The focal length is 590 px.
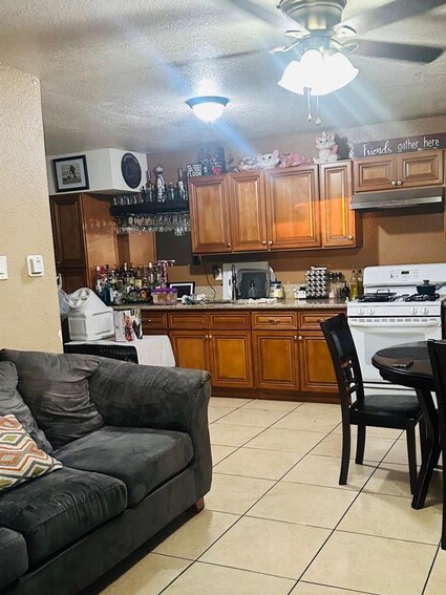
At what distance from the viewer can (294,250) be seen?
5745mm

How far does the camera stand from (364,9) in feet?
9.34

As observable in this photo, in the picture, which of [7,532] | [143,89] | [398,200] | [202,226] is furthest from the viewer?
[202,226]

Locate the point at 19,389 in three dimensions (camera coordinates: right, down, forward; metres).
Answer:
(-1.02, 0.47, 3.00)

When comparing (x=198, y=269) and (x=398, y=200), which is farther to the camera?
(x=198, y=269)

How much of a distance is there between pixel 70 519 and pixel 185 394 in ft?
3.16

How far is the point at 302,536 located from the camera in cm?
279

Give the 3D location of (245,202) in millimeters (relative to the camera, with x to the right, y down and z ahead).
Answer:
(221, -931, 5781)

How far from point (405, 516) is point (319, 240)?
10.1 ft

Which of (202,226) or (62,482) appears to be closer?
(62,482)

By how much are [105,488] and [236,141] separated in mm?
4345

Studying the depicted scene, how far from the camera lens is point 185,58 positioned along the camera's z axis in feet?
11.2

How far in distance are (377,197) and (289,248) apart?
3.21ft

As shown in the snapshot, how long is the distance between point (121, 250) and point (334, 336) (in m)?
3.89

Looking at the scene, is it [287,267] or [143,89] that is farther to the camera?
[287,267]

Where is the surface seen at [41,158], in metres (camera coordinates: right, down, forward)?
(-1.09, -0.83, 3.63)

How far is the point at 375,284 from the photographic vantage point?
5461 millimetres

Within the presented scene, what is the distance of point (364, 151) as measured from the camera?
521cm

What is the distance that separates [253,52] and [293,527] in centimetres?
258

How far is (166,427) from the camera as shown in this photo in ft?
10.1

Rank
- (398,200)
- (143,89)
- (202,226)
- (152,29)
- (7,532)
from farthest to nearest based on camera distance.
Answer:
(202,226) → (398,200) → (143,89) → (152,29) → (7,532)

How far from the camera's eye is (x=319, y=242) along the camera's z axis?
552 cm

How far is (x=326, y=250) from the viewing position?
19.0 feet
